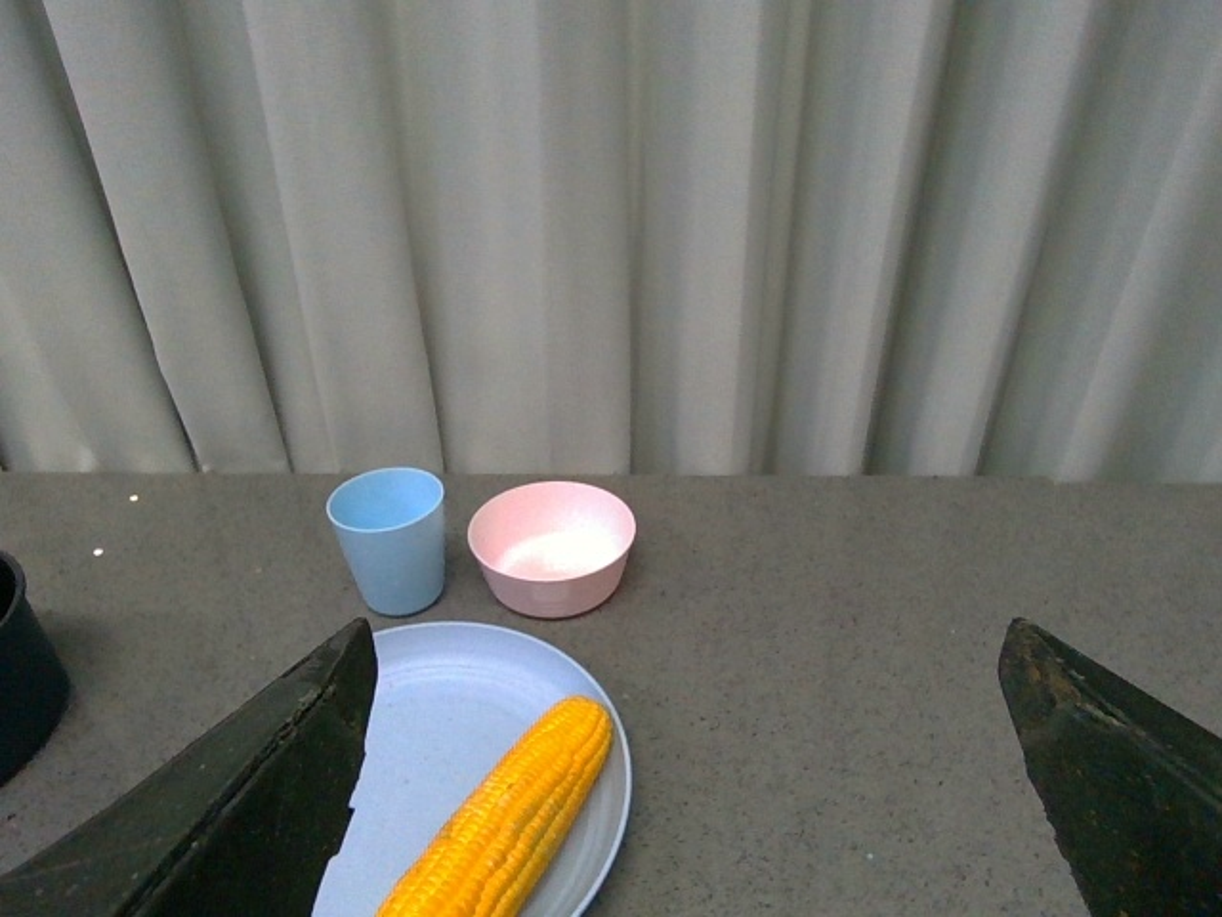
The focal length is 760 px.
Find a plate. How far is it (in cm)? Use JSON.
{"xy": [464, 686], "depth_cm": 47.2}
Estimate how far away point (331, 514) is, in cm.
50.3
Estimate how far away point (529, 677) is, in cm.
46.5
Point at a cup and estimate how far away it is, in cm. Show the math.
Pixel: (388, 511)
Edges: (385, 469), (385, 614)
Size in pixels = 614 - 469 = 145 px
True size ~ 10.5 cm
Depth = focal length * true size / size in pixels = 760 * 10.5 / 145 = 55.0 cm
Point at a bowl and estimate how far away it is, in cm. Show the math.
Pixel: (548, 543)
Edges: (472, 550), (627, 550)
Size in pixels = 627 - 472 = 155 px
True size ~ 11.4 cm
Depth = focal length * true size / size in pixels = 760 * 11.4 / 155 = 55.9 cm
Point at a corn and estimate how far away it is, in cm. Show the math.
Pixel: (482, 868)
Edges: (471, 795), (551, 860)
Size in pixels = sqrt((551 - 471)**2 + (860 - 795)**2) = 103 px
True size ~ 4.7 cm
Depth = focal length * true size / size in pixels = 760 * 4.7 / 103 = 34.7 cm
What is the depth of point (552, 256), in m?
0.597
